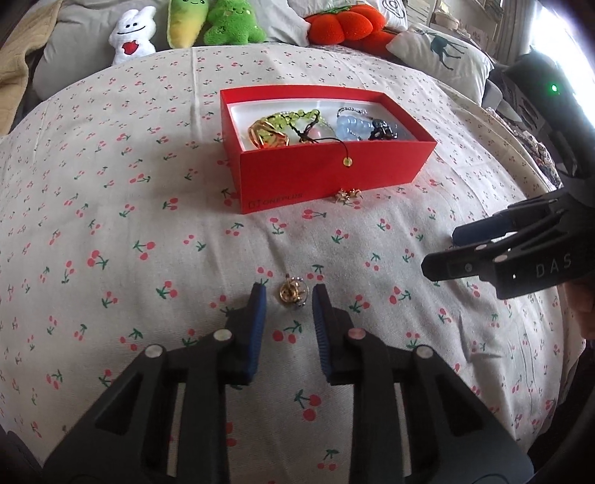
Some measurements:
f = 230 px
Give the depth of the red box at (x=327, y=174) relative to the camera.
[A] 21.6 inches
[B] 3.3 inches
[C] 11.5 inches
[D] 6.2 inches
[D]
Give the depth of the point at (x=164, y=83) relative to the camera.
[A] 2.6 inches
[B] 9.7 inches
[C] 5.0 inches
[B]
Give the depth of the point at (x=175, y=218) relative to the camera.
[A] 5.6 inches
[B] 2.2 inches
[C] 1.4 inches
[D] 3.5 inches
[A]
